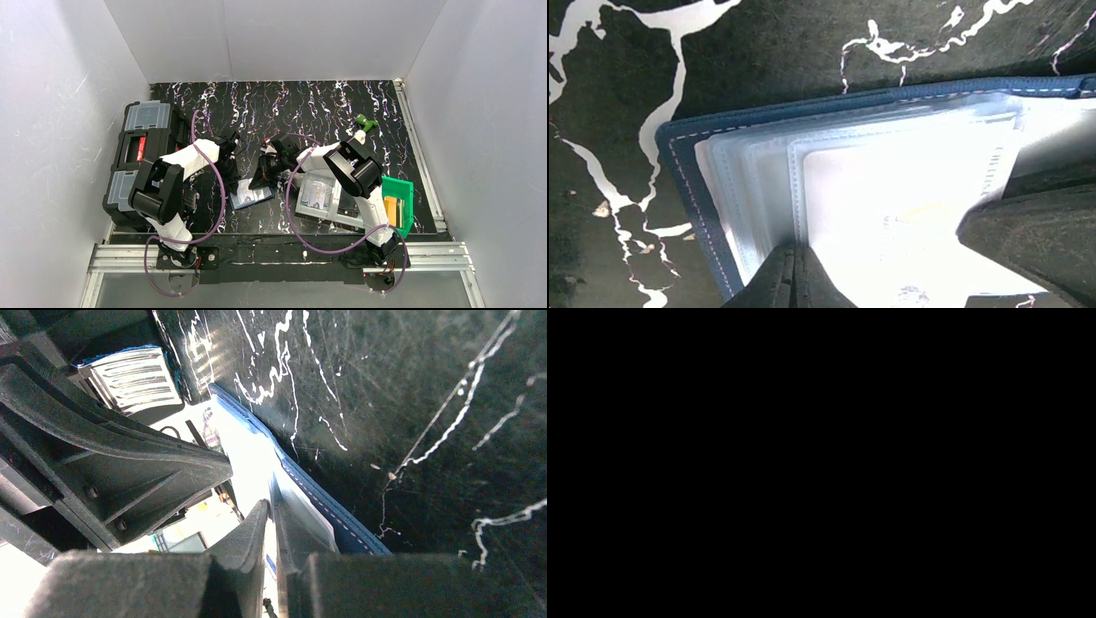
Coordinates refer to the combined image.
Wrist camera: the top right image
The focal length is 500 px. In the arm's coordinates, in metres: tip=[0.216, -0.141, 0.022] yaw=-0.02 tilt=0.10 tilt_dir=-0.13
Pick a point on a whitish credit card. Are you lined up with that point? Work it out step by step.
Whitish credit card: pixel (897, 201)
Going straight down, the gripper lands at: (788, 219)
Offset right in the image ~ 0.030 m
Offset up in the image ~ 0.018 m
Image right, in the arm's axes = (cos(yaw), sin(yaw)) = (cos(-0.02), sin(-0.02)) = (1.000, -0.020)
Image up, in the arm's axes = (-sin(yaw), cos(yaw)) = (0.020, 1.000)
Move = offset right * image right + offset up * image up = 0.030 * (1.000, -0.020) + 0.018 * (0.020, 1.000) = (0.030, 0.017) m
Goal = tip + move = (0.216, -0.141) + (0.030, 0.017) = (0.246, -0.124) m
Length of the move = sqrt(0.030**2 + 0.017**2) = 0.034 m
Lined up (within 0.02 m)? 0.034 >= 0.02, so no
